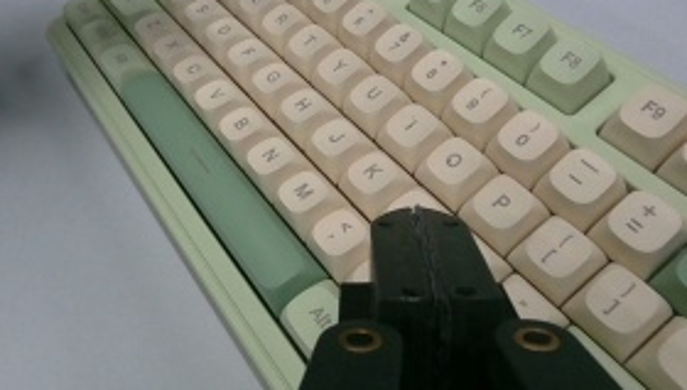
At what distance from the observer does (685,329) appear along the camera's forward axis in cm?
11.1

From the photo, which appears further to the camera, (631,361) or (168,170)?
(168,170)

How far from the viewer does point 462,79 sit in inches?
6.46

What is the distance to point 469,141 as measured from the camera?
0.515ft

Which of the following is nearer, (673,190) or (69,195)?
(673,190)

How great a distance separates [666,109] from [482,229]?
0.06m

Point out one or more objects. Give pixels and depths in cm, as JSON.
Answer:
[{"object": "keyboard", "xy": [364, 82], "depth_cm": 17.5}]

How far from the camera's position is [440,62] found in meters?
0.17

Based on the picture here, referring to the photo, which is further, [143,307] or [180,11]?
[180,11]

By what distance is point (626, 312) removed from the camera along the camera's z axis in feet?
0.38

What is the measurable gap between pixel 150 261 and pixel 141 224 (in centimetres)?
1.8

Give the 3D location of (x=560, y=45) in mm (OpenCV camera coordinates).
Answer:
(64, -44, 157)

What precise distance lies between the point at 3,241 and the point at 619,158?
22.1cm

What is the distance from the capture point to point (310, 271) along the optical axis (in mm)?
145

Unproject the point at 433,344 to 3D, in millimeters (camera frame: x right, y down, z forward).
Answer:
(13, 21, 73)

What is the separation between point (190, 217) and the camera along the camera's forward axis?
170 millimetres

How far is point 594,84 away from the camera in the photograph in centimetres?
15.3

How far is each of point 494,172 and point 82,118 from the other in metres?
0.19
